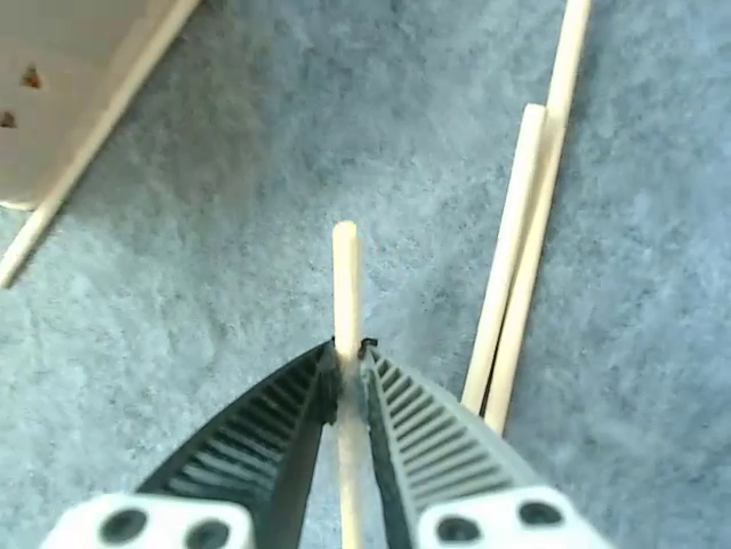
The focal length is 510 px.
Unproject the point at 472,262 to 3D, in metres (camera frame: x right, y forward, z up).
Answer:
(0.038, 0.182, 0.004)

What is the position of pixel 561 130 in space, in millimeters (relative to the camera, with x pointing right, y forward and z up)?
(64, 168, 47)

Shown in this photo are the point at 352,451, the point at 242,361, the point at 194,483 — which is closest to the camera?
the point at 194,483

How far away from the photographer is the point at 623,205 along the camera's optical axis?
171mm

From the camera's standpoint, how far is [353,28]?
0.574 ft

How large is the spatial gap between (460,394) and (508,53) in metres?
0.119

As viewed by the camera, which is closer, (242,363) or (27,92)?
(27,92)

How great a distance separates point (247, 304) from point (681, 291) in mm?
154

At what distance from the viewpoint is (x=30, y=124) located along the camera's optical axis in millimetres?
159

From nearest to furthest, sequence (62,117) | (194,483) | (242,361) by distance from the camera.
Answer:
(194,483) → (62,117) → (242,361)

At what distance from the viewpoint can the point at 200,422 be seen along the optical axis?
0.696ft

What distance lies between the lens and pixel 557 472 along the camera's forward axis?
0.190 meters

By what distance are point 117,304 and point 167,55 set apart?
0.098 metres

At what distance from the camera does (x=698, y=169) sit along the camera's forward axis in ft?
0.542

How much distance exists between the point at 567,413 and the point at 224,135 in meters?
0.160

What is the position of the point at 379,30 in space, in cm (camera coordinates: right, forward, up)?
(0.5, 17.4, 8.2)

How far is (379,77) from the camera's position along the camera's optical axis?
176 millimetres

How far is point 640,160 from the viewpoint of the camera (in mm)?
168

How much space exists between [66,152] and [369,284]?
118 mm

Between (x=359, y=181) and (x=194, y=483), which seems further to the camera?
(x=359, y=181)

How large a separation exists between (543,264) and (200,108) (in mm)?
135

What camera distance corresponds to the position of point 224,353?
205 millimetres

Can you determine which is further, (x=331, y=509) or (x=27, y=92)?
(x=331, y=509)
